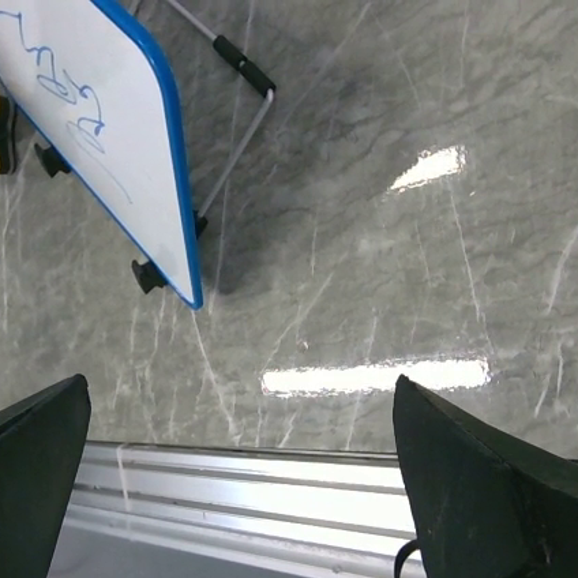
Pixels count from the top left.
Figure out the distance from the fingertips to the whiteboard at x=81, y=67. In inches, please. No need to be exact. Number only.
8

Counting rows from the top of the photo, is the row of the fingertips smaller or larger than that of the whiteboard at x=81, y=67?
larger

